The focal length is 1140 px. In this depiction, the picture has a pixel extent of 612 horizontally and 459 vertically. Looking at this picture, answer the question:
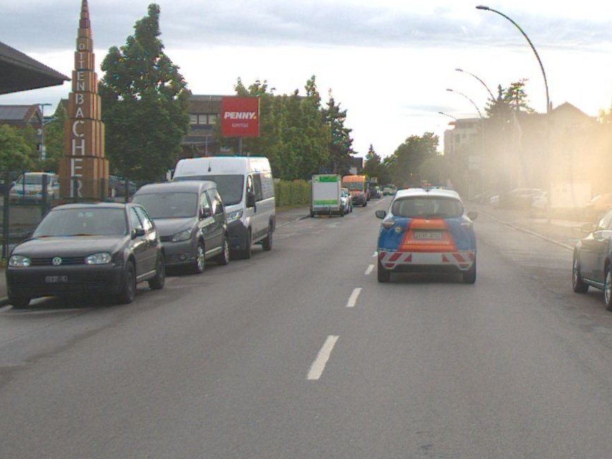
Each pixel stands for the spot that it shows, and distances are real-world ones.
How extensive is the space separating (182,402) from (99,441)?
1313mm

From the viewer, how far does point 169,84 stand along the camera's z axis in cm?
4966

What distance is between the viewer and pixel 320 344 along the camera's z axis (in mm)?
11619

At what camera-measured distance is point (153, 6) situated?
160ft

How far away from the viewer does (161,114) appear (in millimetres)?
48267

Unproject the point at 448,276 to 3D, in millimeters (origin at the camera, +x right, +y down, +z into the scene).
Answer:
(2523, 797, 20256)

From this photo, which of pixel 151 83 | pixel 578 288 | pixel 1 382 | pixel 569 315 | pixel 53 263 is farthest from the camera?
pixel 151 83

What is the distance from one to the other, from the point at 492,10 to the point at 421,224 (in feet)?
122

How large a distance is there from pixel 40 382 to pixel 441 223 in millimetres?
9829

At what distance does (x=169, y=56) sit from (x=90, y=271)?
111 ft

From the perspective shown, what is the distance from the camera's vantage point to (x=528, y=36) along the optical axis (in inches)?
2118

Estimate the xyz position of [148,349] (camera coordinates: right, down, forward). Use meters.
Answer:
(-1.55, 1.14, 11.72)

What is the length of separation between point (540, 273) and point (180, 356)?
1211 centimetres

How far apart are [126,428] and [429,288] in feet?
35.3

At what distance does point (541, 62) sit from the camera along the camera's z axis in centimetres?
5383

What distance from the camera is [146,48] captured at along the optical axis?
49.1 meters

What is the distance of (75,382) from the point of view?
9725mm

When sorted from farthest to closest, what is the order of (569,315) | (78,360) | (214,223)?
1. (214,223)
2. (569,315)
3. (78,360)

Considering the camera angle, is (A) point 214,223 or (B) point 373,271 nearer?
(B) point 373,271

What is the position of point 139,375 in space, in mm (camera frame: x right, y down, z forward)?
(-1391, 1173, 9936)

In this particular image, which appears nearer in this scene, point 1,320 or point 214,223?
point 1,320

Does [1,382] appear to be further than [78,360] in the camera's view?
No

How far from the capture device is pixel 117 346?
12243 millimetres
